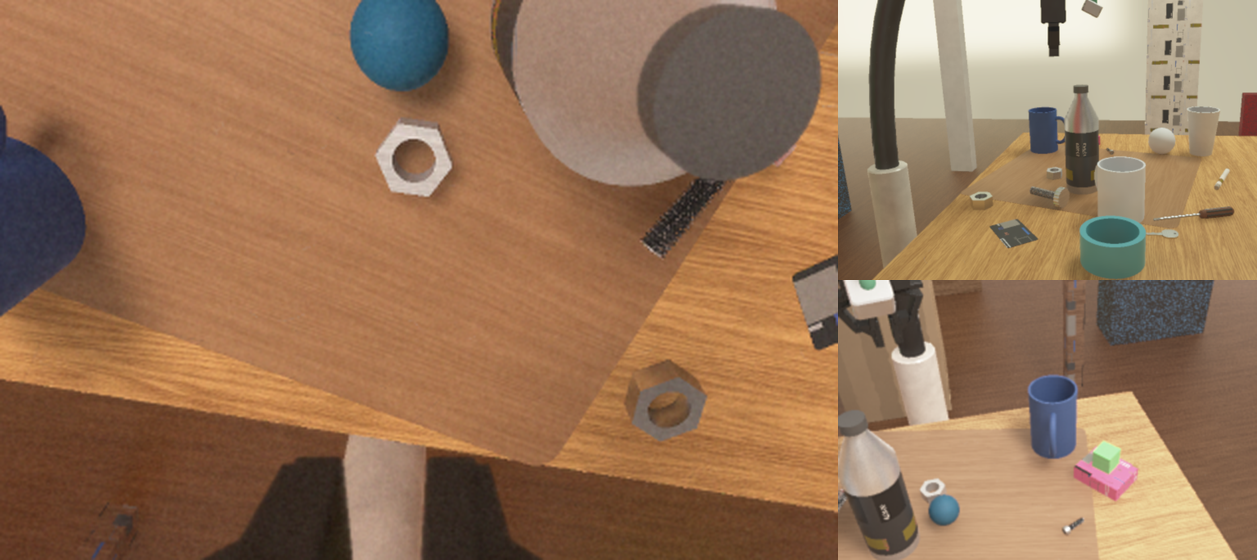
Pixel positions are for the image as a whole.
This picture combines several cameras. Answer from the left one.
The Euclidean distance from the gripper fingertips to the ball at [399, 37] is 23.0 cm.
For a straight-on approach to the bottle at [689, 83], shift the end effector 5.2 cm right and 5.4 cm up.
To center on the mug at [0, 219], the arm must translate left.
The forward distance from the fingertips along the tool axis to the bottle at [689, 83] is 5.3 cm.
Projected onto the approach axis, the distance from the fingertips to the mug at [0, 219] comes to 20.5 cm.
